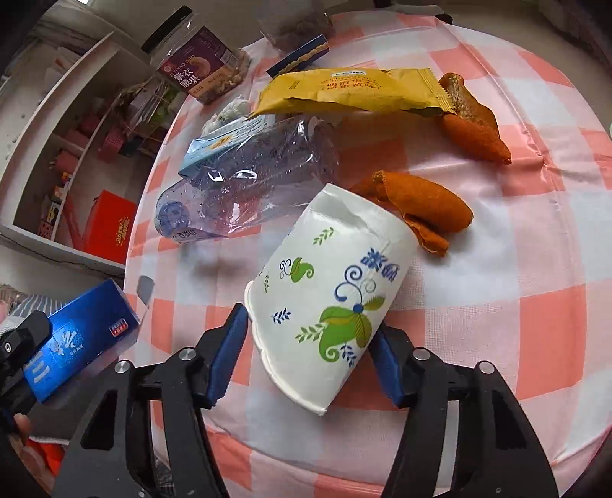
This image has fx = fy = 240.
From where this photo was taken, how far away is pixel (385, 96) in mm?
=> 111 mm
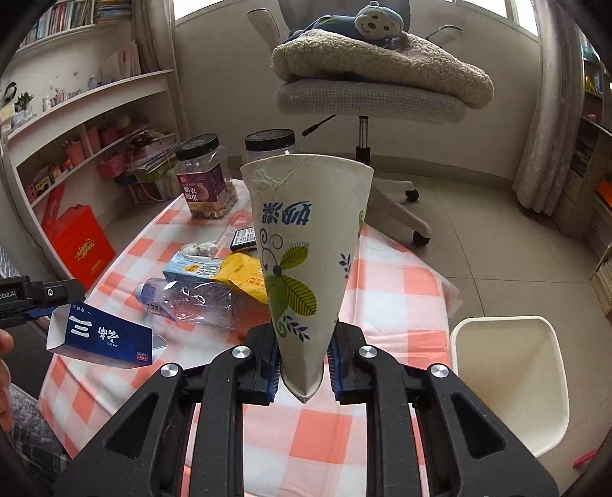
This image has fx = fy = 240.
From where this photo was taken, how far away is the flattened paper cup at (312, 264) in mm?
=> 75 mm
